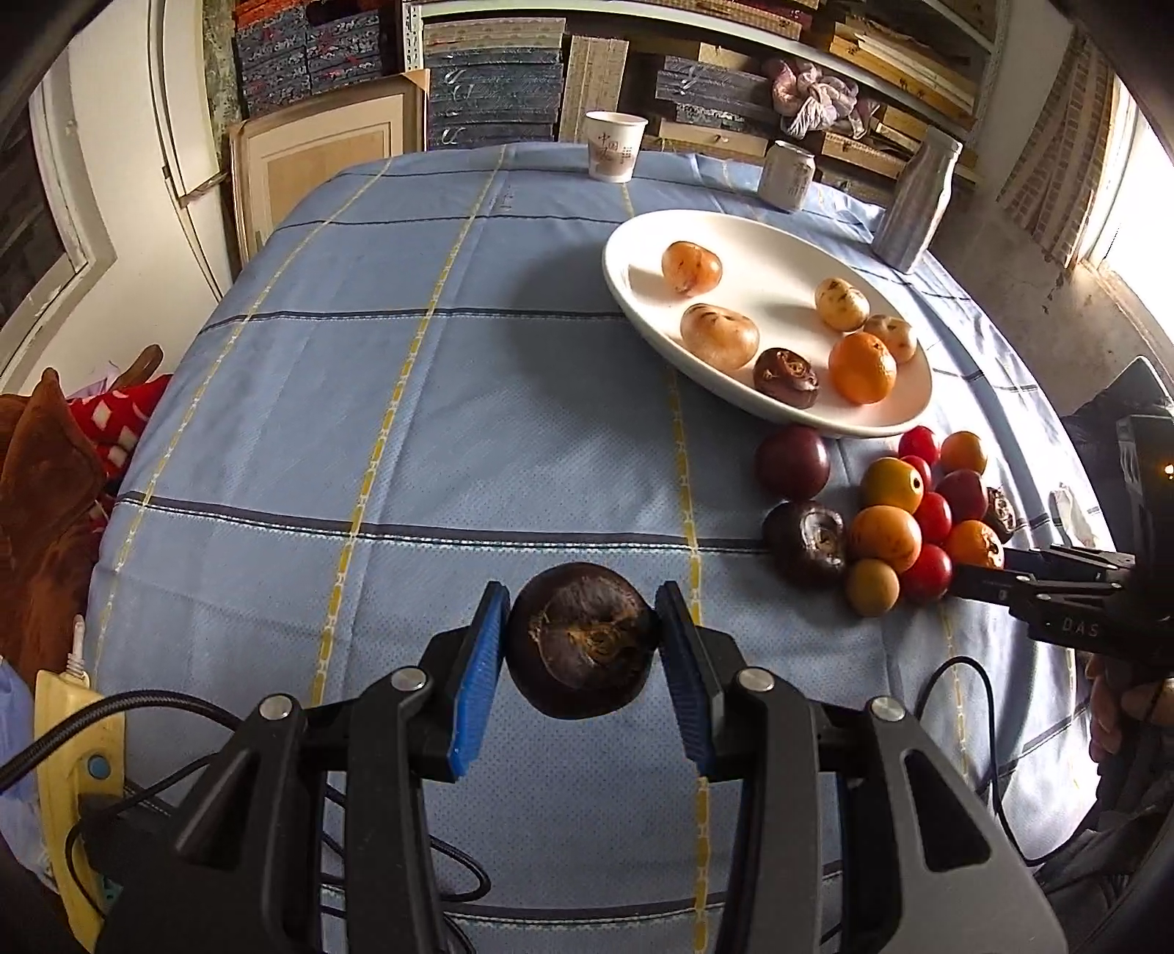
Is the wrinkled dark fruit at (580, 630) more than 1.8 centimetres wide, edge to edge? Format: JSON
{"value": true}
What's the depth to the orange-yellow fruit at (882, 531)? In cm, please. Format: JSON
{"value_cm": 18}
Out of the wrinkled dark fruit at (580, 630) and the white plate at (772, 273), which is closer in? Format: JSON
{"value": "wrinkled dark fruit"}
Camera distance of the small orange at (862, 365)? In cm, please. Format: JSON
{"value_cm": 23}
